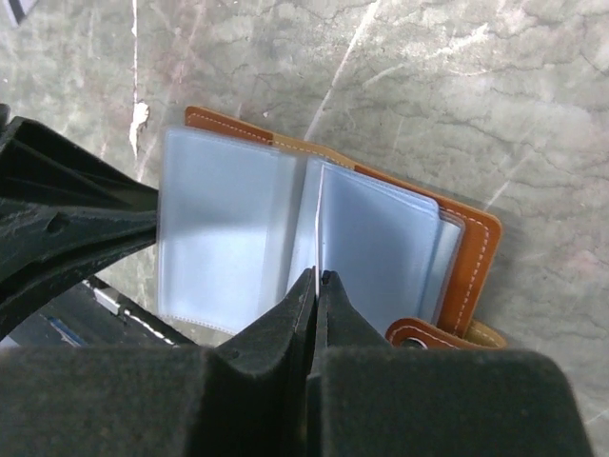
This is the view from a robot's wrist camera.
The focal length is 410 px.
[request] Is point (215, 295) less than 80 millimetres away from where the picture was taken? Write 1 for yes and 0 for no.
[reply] 0
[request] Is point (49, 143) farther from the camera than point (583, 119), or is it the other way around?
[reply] Point (49, 143)
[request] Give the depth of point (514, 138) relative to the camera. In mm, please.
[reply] 129 millimetres
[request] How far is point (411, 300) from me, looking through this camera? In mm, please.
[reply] 154 millimetres
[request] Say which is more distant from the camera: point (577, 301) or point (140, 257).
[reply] Point (140, 257)
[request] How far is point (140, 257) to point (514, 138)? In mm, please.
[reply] 229 millimetres
